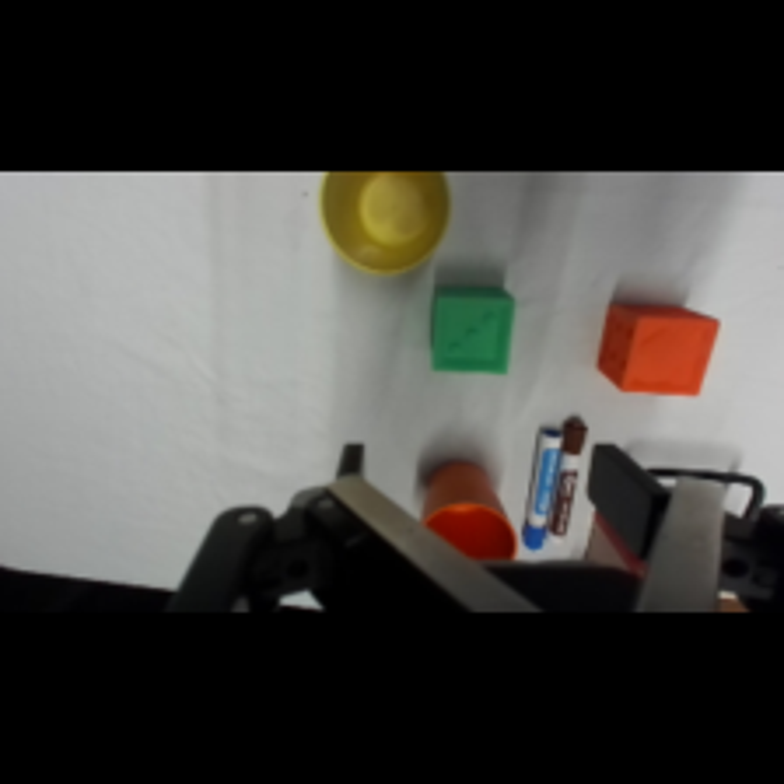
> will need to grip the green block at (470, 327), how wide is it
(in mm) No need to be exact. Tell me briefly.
About 52mm, judging by the image.
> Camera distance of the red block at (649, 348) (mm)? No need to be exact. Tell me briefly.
It's 298mm away.
